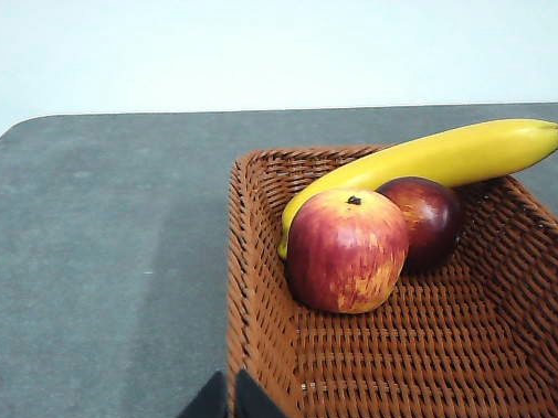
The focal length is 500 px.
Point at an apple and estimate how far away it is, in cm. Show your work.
Pixel: (430, 206)
Edges: (411, 177), (443, 263)
Apparent span = sqrt((443 - 411)^2 + (263 - 177)^2) = 92 px
Actual span: about 6.2 cm
Depth = focal length * actual span / apparent span = 500 * 6.2 / 92 = 33.7 cm
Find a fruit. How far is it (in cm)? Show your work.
Pixel: (347, 256)
Edges: (338, 312), (356, 189)
Apparent span = sqrt((356 - 338)^2 + (312 - 189)^2) = 124 px
Actual span: about 7.5 cm
Depth = focal length * actual span / apparent span = 500 * 7.5 / 124 = 30.2 cm
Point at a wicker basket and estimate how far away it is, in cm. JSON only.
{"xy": [440, 390], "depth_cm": 26.2}
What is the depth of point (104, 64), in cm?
68.2
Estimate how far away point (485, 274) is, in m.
0.337
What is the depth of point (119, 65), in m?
0.683
